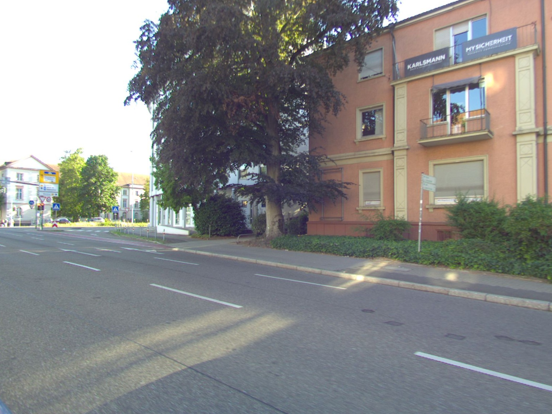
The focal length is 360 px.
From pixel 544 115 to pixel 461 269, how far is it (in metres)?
8.39

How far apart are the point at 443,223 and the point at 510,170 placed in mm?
4093

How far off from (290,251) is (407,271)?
680cm

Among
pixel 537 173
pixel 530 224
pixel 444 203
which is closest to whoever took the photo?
pixel 530 224

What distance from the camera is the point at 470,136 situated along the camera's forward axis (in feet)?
49.7

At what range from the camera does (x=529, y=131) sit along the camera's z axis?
14480 mm

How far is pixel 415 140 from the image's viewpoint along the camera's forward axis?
17466 millimetres

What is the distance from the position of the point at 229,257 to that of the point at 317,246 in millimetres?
4001

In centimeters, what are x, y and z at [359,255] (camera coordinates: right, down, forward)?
(323, 185, 1405)

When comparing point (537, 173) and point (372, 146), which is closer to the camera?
point (537, 173)

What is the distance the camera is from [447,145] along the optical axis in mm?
16562

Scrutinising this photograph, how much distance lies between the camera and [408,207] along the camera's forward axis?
1756 centimetres

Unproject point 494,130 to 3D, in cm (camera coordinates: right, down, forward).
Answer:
(914, -314, 1542)

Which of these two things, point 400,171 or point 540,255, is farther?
point 400,171

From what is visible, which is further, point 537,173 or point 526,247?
point 537,173

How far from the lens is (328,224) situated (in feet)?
69.1

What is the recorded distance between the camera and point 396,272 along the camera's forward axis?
35.9ft

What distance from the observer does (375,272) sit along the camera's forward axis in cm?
1071

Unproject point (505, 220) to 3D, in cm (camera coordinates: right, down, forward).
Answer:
(768, 43, 1230)

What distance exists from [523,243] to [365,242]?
20.4ft

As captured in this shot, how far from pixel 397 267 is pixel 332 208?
9349mm

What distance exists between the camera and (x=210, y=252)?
16.9 m

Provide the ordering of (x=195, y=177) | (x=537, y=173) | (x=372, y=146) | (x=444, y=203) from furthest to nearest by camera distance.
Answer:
(x=372, y=146) > (x=195, y=177) > (x=444, y=203) > (x=537, y=173)
